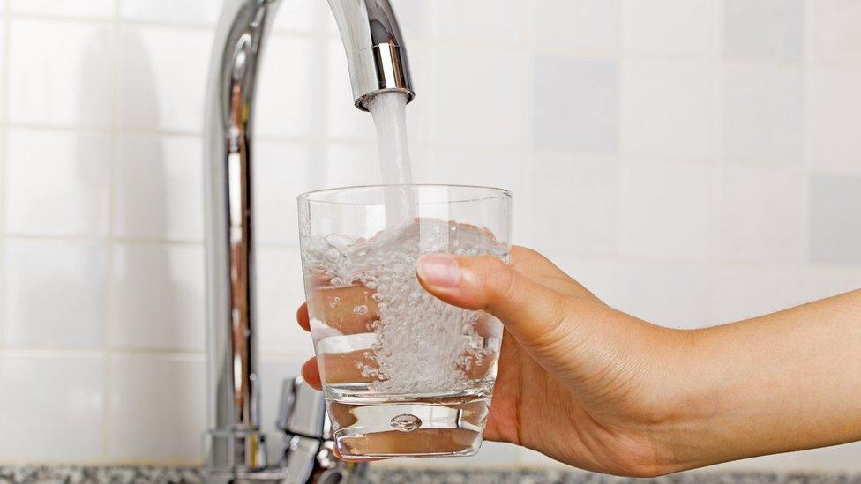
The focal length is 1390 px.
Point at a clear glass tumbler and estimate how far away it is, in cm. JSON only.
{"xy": [400, 323], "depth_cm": 51.7}
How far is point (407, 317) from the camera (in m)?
0.52
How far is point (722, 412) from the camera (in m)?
0.61
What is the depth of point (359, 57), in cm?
55.8
